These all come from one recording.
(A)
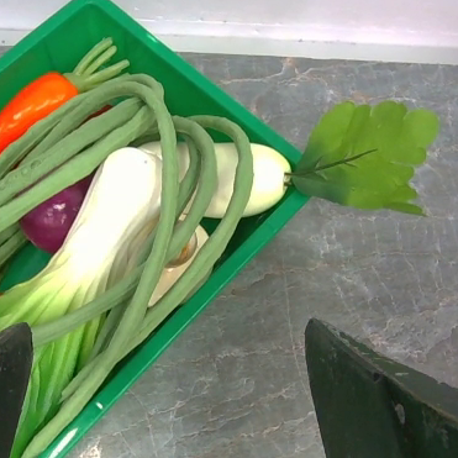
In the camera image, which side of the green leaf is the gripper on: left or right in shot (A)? Left.
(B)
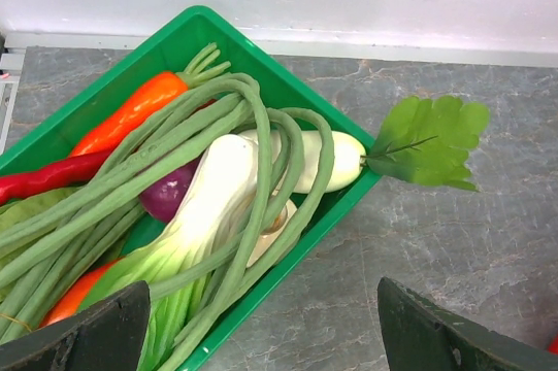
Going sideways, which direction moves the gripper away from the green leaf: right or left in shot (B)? Left.
